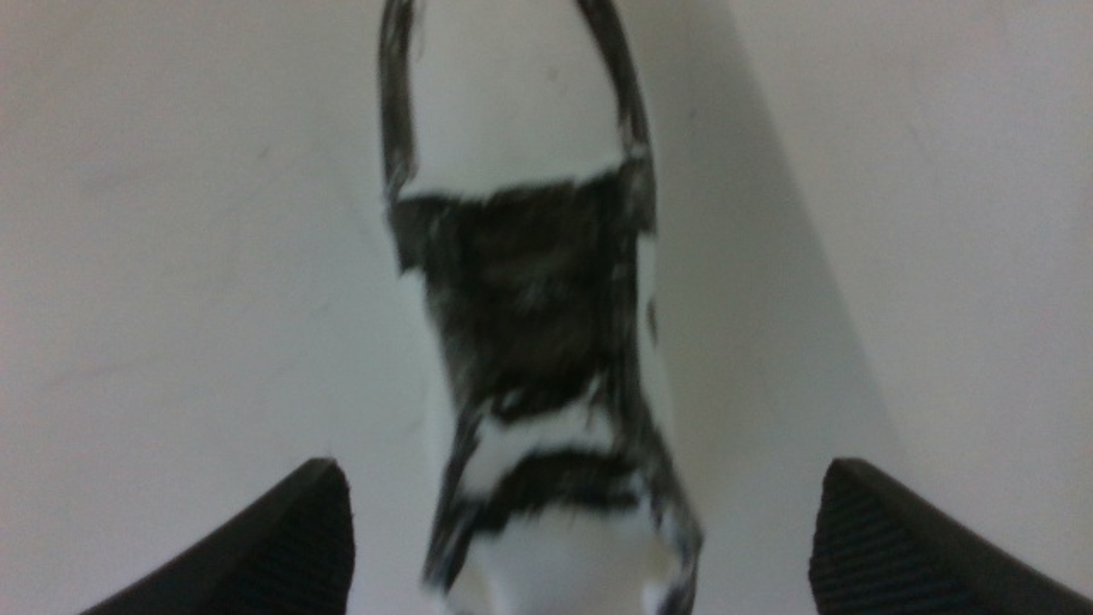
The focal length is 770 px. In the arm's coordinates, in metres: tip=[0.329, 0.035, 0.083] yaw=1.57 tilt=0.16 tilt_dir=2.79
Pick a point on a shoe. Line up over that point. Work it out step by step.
Shoe: pixel (538, 342)
Going straight down, the gripper lands at: (582, 481)
Error right in the image ≈ -0.008 m
Error up in the image ≈ 0.024 m
Image right, in the arm's axes = (cos(yaw), sin(yaw)) = (cos(1.57), sin(1.57)) = (0.001, 1.000)
Image up, in the arm's axes = (-sin(yaw), cos(yaw)) = (-1.000, 0.001)
Move = error right × image right + error up × image up = -0.008 × (0.001, 1.000) + 0.024 × (-1.000, 0.001) = (-0.024, -0.008) m
New position = tip + move = (0.329, 0.035) + (-0.024, -0.008) = (0.305, 0.027) m
Distance to move = √((-0.024)² + (-0.008)²) = 0.025 m
Lined up before moving (within 0.02 m)? 0.025 ≥ 0.02, so no
